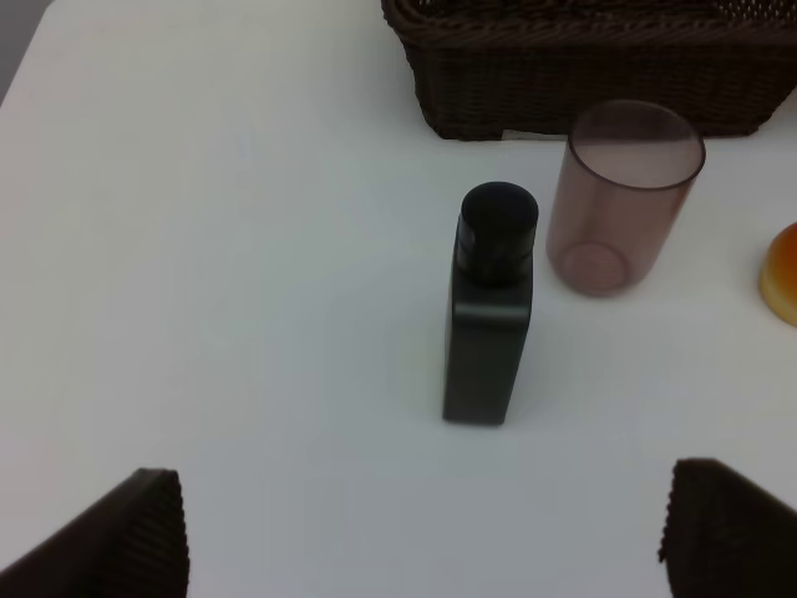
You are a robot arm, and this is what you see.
distance from camera to the dark pump bottle: 30.6 cm.
closer object to fingertips the mauve cup vs the dark brown basket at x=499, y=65: The mauve cup.
the dark pump bottle left-right offset from the fingertips: Right: 3.3 cm.
